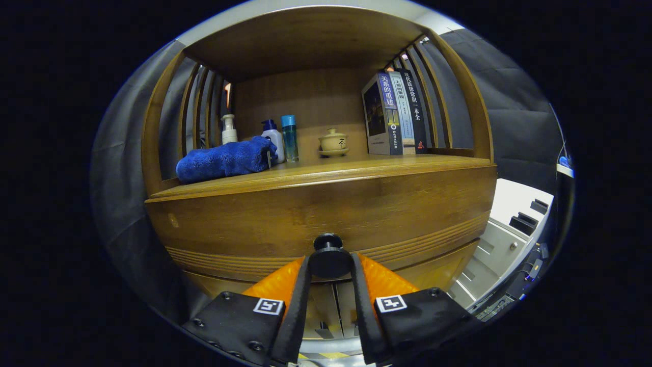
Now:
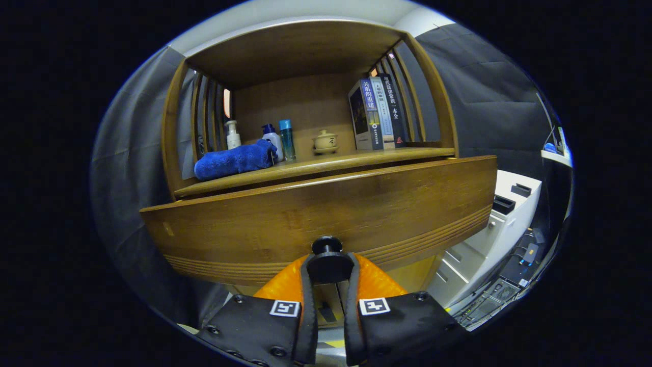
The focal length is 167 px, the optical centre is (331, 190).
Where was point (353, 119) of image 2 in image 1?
[366, 118]
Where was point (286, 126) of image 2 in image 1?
[289, 123]
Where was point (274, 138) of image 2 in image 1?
[274, 136]
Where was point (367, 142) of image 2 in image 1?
[383, 145]
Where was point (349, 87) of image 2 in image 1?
[363, 84]
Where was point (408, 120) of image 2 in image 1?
[432, 123]
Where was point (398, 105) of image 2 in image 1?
[420, 104]
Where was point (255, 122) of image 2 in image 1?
[256, 117]
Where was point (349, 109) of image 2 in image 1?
[362, 107]
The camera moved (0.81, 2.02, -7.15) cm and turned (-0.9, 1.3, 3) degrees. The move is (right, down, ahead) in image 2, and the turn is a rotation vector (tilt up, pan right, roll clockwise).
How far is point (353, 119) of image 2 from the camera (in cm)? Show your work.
Match in image 1: (366, 118)
Lens distortion: too large to triangulate
Depth ≈ 53.3 cm
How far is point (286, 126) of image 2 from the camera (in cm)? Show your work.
Match in image 1: (289, 123)
Lens distortion: too large to triangulate
Depth ≈ 46.2 cm
